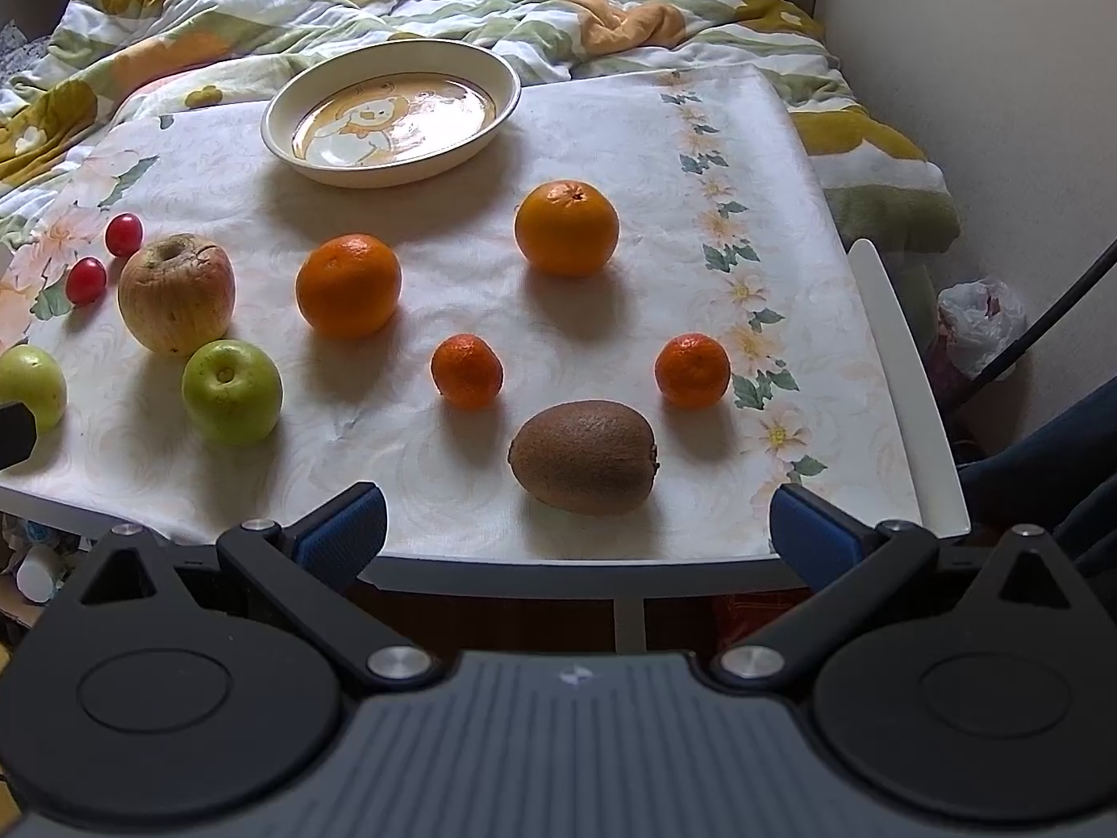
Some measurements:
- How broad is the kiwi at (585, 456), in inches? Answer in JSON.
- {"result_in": 2.4}
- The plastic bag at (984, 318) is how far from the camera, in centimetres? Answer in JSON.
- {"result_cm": 68.8}
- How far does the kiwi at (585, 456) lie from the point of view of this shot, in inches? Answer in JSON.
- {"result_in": 9.3}
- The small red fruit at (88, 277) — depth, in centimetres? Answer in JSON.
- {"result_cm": 30.0}
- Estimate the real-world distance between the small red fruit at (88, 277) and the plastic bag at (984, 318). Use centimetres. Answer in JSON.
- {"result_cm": 96.7}
